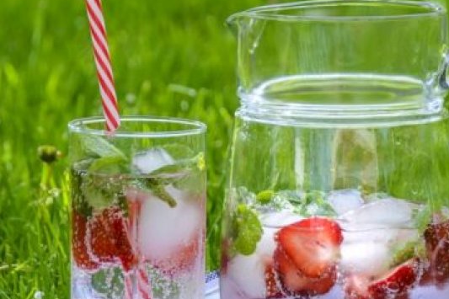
depth at the strawberry slice at (382, 289) ... 112.0 centimeters
range to the ice cube at (260, 257) ... 113.0 centimeters
dist the whole strawberry at (102, 240) to the strawberry slice at (382, 289) ... 15.2 centimeters
the whole strawberry at (102, 240) camera distance ... 113.6 centimeters
the spot at (320, 226) depth ... 111.9 centimeters
lens-to-spot at (379, 235) distance ... 112.0 centimeters
